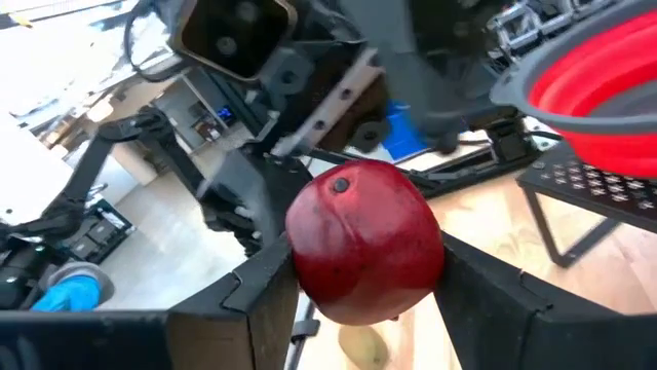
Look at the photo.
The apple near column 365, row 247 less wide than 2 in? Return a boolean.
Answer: True
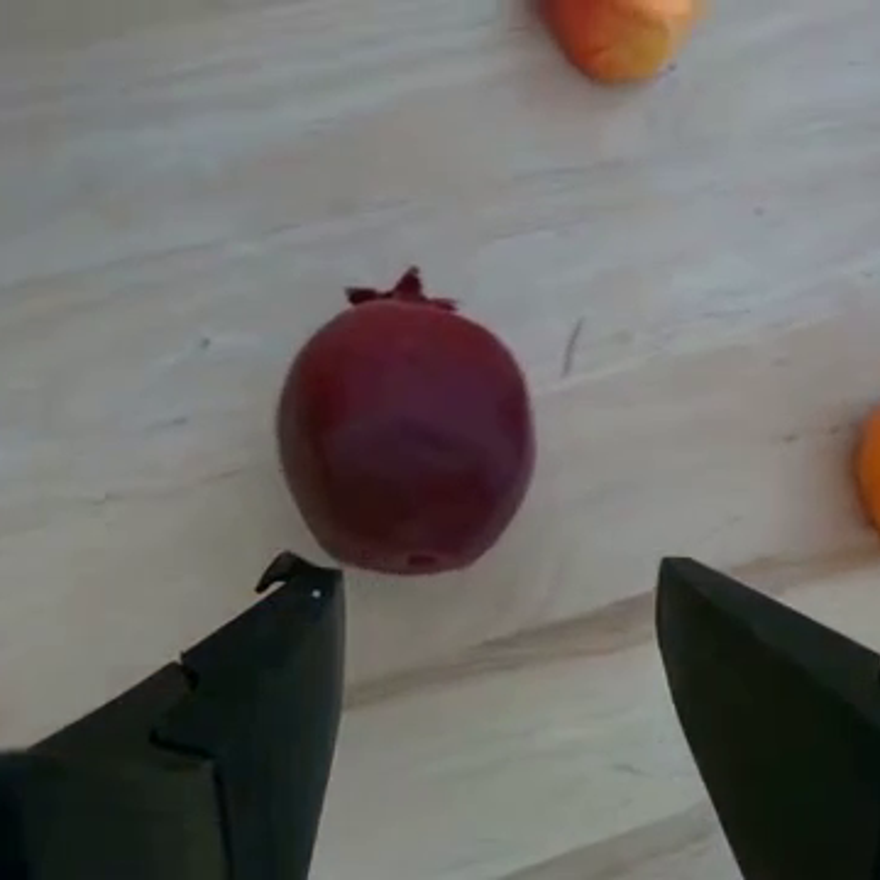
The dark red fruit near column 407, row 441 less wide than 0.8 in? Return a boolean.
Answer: False
